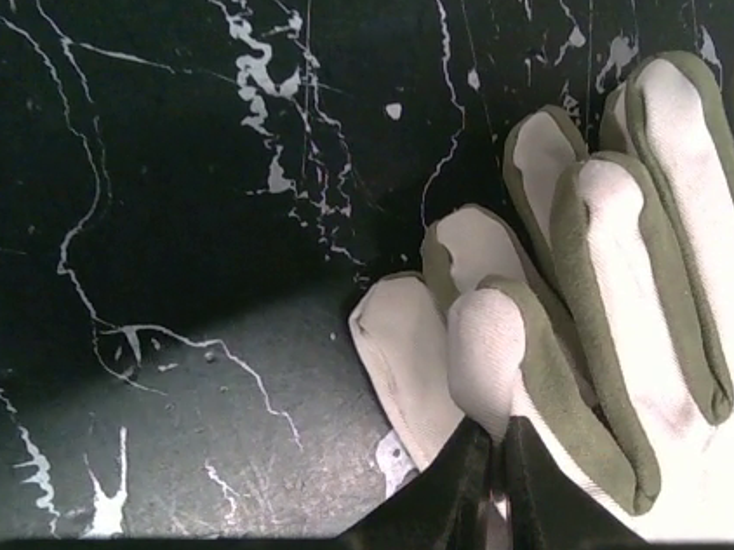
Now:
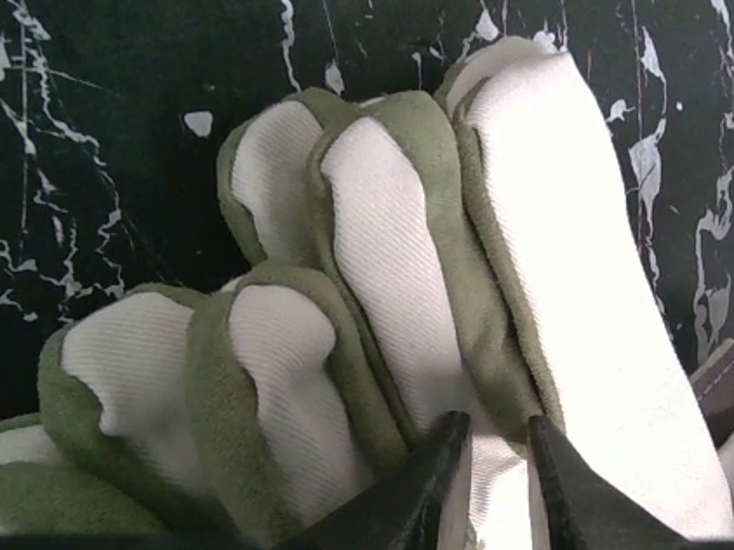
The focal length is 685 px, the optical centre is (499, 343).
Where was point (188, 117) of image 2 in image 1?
[388, 107]
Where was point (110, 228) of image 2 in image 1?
[344, 174]
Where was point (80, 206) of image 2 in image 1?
[331, 161]
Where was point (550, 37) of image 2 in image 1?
[625, 40]
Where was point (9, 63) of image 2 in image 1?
[300, 81]
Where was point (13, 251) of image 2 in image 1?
[297, 186]
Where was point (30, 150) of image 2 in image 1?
[308, 129]
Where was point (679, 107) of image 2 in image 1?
out of view
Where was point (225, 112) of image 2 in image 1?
[408, 103]
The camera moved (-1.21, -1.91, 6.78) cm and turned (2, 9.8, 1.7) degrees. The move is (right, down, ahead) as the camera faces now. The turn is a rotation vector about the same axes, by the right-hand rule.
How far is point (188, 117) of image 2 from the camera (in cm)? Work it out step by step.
Same point in image 1: (388, 107)
Lens distortion: small
Without the rotation = (388, 107) rotated by (-2, -9.8, -1.7) degrees = (258, 129)
Parallax in x = 258 - 188 = 70 px
Pixels from centre = 258 - 499 = -241 px
Depth = (focal length × move right - pixels from centre × move ahead) / parallax = (685 × (-1.21) - (-241) × 6.78) / 70 = (-828.85 - (-1633.98)) / 70 = 805.13 / 70 = 11.5 cm
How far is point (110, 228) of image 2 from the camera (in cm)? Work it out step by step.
Same point in image 1: (344, 174)
Lens distortion: small
Without the rotation = (344, 174) rotated by (-2, -9.8, -1.7) degrees = (211, 197)
Parallax in x = 211 - 110 = 101 px
Pixels from centre = 211 - 499 = -288 px
Depth = (focal length × move right - pixels from centre × move ahead) / parallax = (685 × (-1.21) - (-288) × 6.78) / 101 = (-828.85 - (-1952.64)) / 101 = 1123.79 / 101 = 11.1 cm
